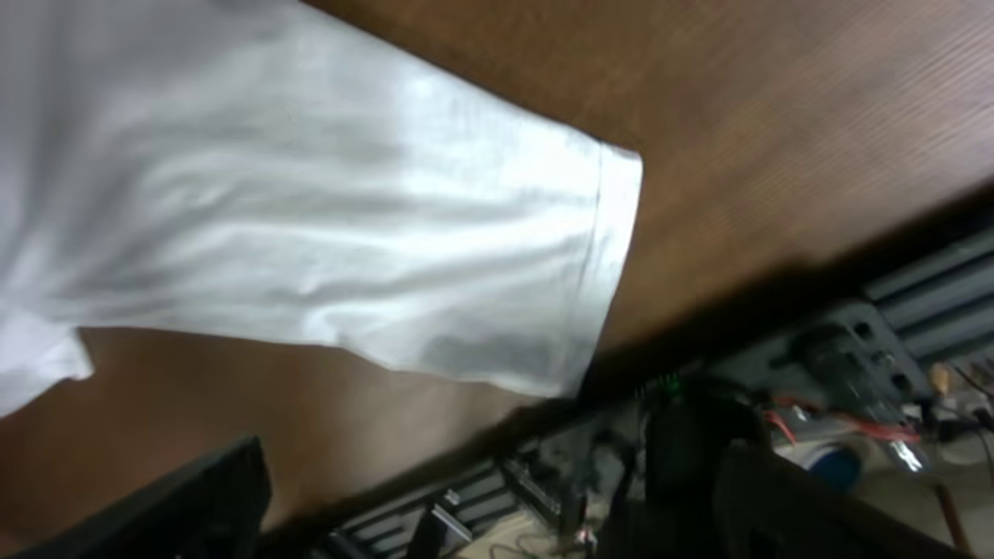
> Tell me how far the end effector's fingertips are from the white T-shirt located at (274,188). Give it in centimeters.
26.6 cm
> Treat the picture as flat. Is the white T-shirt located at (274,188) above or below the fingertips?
above
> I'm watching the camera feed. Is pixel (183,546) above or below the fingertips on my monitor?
below
